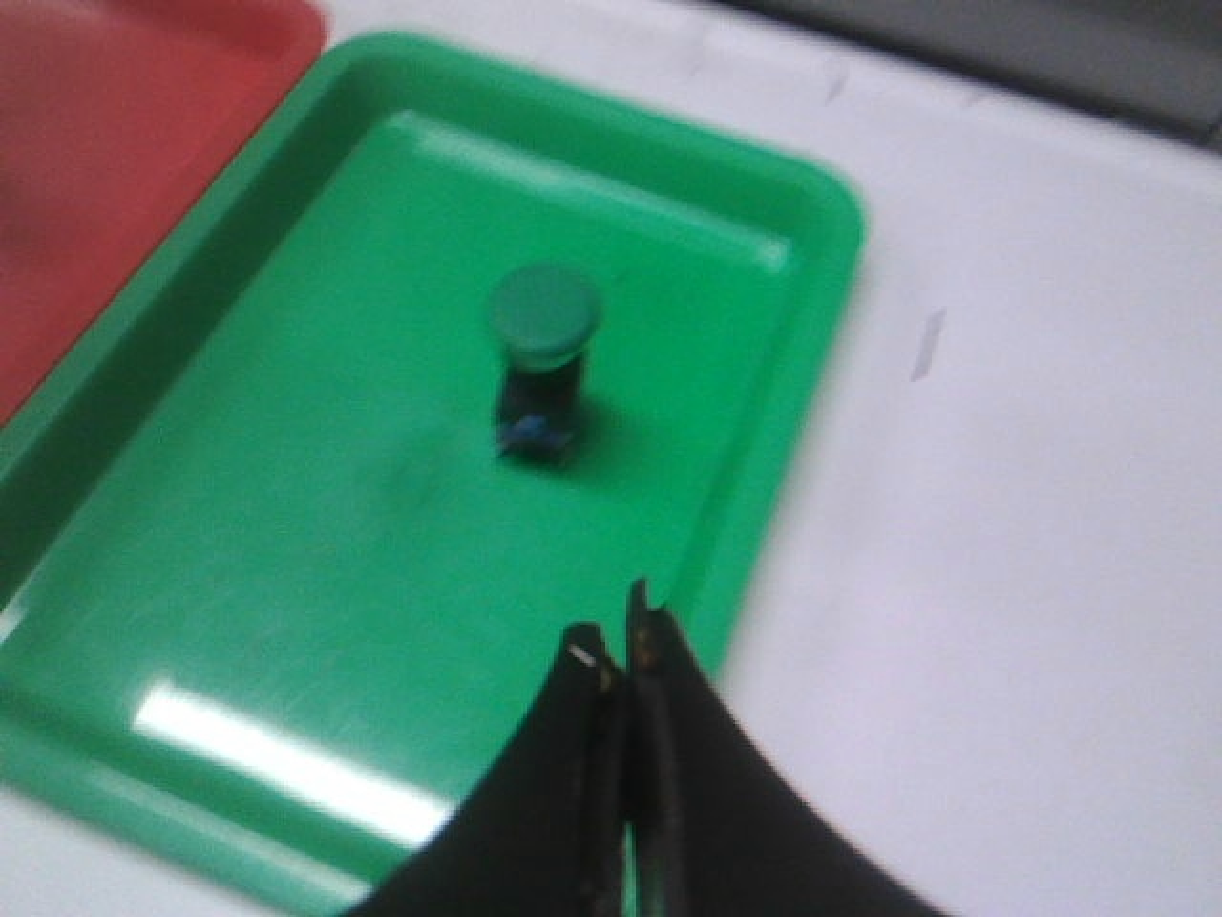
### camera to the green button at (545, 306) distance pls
approximately 31.1 centimetres

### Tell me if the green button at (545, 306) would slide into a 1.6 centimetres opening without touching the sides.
no

